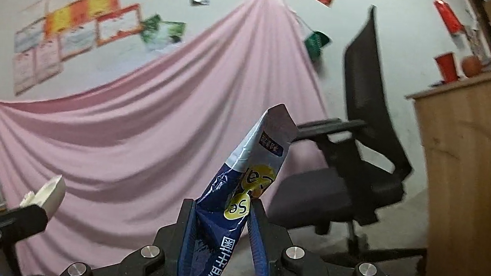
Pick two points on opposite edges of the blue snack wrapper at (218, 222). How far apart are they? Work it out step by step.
Physical span ~ 2.4 cm
Edge pixels: (194, 209), (240, 235)
Apparent span = sqrt((240 - 194)**2 + (235 - 209)**2) = 53 px
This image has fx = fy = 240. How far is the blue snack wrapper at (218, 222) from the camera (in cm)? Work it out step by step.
Depth = focal length * physical span / apparent span = 240 * 2.4 / 53 = 10.9 cm
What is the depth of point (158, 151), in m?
1.089
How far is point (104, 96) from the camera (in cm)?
109.5
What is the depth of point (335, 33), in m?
1.243
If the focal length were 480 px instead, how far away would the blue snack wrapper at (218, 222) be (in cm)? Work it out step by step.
Depth = focal length * physical span / apparent span = 480 * 2.4 / 53 = 21.7 cm
